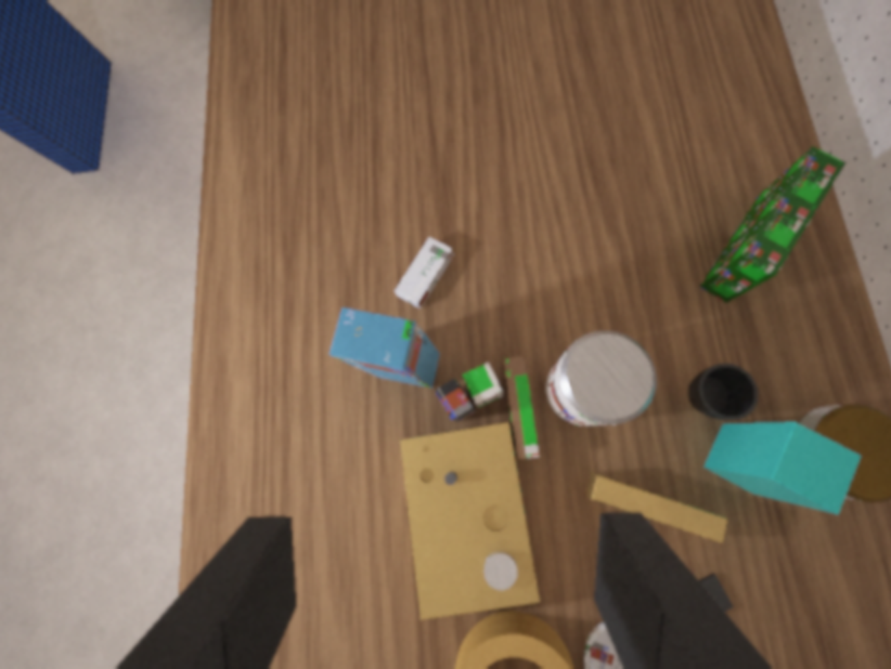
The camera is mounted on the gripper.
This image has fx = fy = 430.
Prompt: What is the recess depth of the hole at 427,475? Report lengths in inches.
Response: 0.3 inches.

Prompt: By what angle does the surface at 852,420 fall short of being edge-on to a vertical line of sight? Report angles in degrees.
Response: 90 degrees.

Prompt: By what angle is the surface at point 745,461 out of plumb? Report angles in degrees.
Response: 0 degrees.

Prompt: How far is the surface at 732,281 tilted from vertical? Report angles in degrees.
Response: 0 degrees.

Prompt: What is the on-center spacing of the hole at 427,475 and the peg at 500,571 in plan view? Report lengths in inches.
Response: 4.0 inches.

